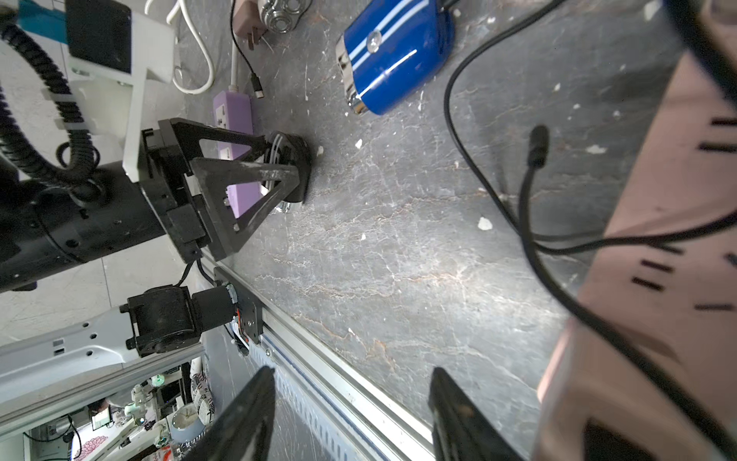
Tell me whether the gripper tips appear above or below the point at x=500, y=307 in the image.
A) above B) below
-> B) below
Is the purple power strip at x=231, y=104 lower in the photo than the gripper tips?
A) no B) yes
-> A) no
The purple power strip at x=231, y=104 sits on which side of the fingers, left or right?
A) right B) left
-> B) left
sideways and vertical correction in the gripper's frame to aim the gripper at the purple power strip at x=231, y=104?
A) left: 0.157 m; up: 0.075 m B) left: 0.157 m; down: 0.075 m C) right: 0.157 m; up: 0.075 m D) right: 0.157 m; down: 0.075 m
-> A) left: 0.157 m; up: 0.075 m
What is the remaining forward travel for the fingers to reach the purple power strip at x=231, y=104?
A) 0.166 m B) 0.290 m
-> B) 0.290 m
